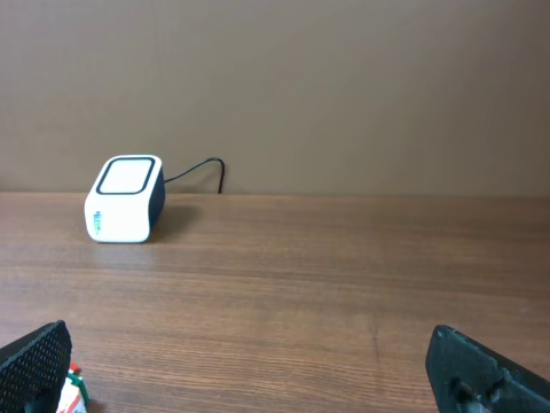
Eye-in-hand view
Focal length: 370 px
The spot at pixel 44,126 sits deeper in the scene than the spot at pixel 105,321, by 25.3 cm.
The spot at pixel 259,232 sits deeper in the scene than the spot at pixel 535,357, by 19.2 cm.
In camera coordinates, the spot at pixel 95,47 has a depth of 54.9 cm.
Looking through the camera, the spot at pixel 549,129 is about 56.0 cm away.
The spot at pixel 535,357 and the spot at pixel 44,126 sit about 73.1 cm from each other.
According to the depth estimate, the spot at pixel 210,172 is 63.0 cm from the camera.
